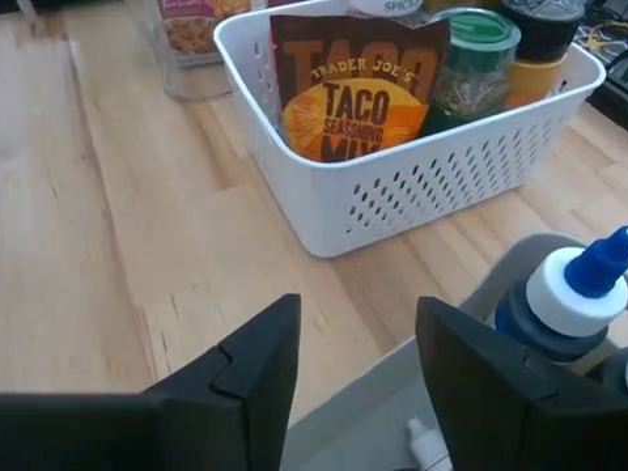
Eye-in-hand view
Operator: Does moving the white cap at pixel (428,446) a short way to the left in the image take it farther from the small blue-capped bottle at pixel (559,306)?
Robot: yes
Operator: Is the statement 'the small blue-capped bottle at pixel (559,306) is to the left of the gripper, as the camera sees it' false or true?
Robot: false
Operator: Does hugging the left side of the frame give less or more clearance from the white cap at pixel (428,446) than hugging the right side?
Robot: more
